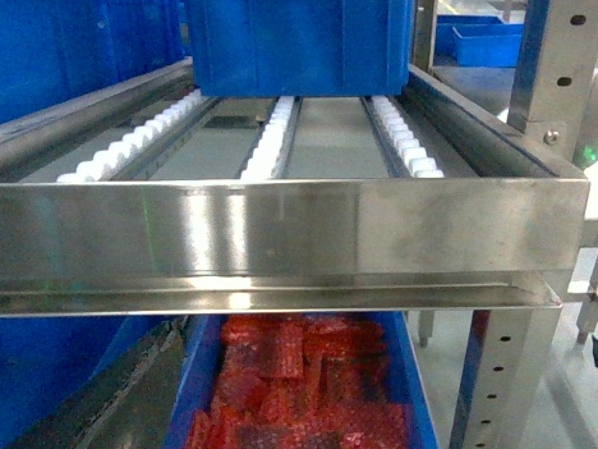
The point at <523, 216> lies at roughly 33 cm from the camera.
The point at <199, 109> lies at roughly 79 cm from the camera.
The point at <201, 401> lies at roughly 81 cm from the camera.
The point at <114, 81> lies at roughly 84 cm from the camera.
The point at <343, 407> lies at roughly 77 cm from the camera.
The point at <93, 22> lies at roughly 76 cm from the camera.
